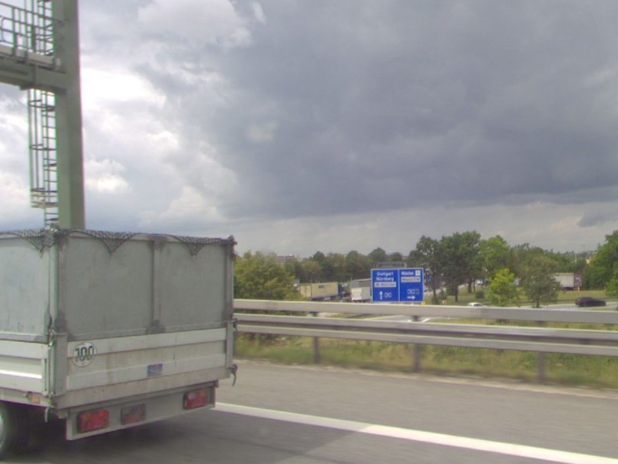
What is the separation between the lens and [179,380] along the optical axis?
5.18 meters

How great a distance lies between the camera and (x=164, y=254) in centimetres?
515

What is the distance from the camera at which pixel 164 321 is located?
5140 millimetres

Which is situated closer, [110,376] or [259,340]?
[110,376]

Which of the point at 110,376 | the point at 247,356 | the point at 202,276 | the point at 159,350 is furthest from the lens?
the point at 247,356

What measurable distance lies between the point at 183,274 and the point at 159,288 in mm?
235

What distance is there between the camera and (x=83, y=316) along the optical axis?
491cm

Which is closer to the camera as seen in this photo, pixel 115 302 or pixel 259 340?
pixel 115 302

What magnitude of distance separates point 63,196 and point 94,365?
585 inches

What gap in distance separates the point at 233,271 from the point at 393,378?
13.1 feet

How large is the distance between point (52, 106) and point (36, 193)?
2309 millimetres

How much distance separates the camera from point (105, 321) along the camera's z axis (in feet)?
15.3

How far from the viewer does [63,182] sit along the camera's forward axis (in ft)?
61.4

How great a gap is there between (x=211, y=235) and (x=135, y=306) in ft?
2.91

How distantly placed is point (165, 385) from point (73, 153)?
14612 mm

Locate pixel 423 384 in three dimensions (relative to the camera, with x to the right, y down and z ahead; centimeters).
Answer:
(151, 194, 845)

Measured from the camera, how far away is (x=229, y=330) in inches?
222

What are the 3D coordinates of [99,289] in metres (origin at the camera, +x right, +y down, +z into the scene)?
(-1.39, 0.38, 4.72)

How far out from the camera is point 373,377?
29.8ft

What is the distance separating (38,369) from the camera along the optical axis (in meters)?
5.22

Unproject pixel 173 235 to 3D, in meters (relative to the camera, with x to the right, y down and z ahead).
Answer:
(-1.00, 0.03, 5.22)

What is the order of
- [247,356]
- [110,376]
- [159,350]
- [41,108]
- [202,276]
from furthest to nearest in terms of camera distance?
[41,108]
[247,356]
[202,276]
[159,350]
[110,376]
